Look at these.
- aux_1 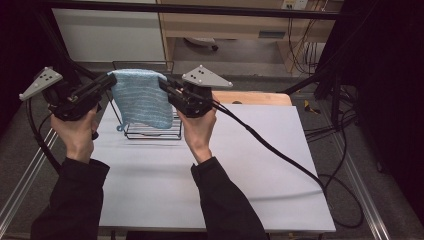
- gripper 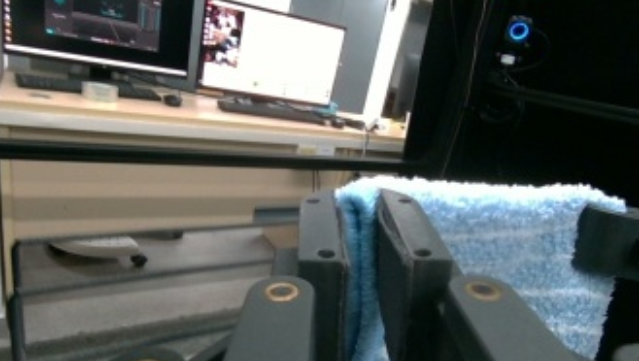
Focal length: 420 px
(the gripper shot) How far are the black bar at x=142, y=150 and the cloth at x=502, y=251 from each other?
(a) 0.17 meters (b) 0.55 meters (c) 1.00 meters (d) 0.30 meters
c
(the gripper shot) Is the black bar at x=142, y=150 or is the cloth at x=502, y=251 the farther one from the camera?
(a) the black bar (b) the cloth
a
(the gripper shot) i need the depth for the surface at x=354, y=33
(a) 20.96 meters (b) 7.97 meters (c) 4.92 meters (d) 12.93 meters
c
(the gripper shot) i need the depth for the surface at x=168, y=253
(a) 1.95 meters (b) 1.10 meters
a
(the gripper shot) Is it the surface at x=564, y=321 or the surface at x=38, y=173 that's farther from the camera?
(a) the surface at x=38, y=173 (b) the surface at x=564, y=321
a
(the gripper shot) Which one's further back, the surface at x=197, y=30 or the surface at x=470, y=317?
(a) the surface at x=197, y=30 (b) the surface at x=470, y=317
a
